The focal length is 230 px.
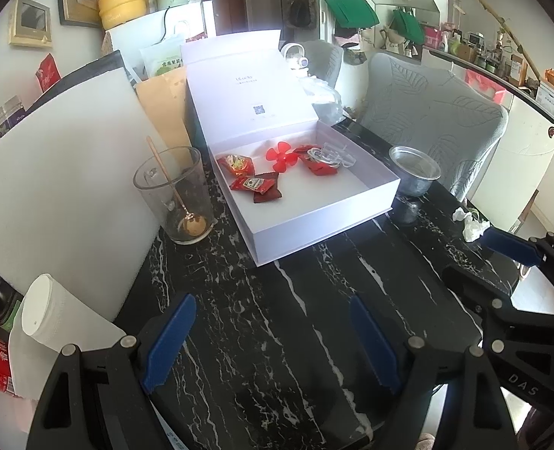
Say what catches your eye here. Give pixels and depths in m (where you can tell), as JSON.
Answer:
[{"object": "open white box", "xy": [321, 216], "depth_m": 0.264}, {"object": "wooden spoon", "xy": [194, 224], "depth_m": 0.280}, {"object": "metal bowl", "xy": [413, 171]}, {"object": "red plastic propeller", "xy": [280, 156], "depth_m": 0.386}, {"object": "white board", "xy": [66, 197]}, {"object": "black marble table", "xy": [274, 325], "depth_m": 0.226}]

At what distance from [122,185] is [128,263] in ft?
0.339

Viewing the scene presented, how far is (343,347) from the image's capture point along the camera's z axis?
20.5cm

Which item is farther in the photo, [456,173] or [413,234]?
[456,173]

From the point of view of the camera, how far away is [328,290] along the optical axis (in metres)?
0.251

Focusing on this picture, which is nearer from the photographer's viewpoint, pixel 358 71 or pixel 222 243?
pixel 222 243

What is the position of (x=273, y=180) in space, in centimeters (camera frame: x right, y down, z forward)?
(-0.6, -6.8, 35.0)

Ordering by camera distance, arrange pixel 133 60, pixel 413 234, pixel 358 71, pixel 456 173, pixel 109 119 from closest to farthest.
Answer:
pixel 109 119
pixel 413 234
pixel 456 173
pixel 133 60
pixel 358 71

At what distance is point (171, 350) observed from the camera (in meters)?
0.077

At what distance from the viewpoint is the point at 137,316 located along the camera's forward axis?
231 millimetres

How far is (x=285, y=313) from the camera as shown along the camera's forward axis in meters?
0.235

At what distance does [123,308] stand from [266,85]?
463 millimetres

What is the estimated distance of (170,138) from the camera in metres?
0.371

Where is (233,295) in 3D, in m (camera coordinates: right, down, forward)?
(-0.050, 0.080, 0.252)

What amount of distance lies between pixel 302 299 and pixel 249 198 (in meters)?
0.178

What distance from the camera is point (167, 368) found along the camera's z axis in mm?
69

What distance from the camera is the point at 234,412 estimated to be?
164 millimetres

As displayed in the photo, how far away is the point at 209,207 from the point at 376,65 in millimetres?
636
